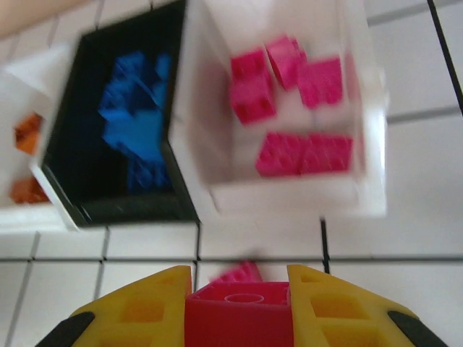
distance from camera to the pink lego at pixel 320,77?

20.8 centimetres.

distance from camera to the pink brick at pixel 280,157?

20.6 centimetres.

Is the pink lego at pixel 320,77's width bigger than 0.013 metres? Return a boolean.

True

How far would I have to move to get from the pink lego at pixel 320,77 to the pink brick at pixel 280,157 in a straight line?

6.6 centimetres.

